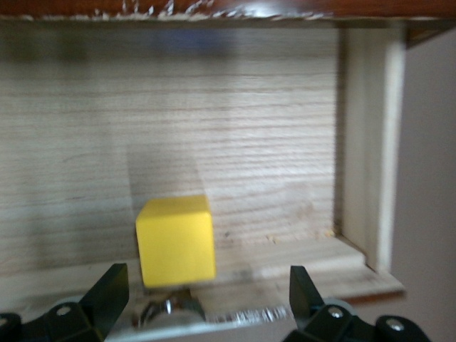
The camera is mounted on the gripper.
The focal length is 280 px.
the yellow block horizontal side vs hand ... left
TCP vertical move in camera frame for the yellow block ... up
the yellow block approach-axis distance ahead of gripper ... 1.2 cm
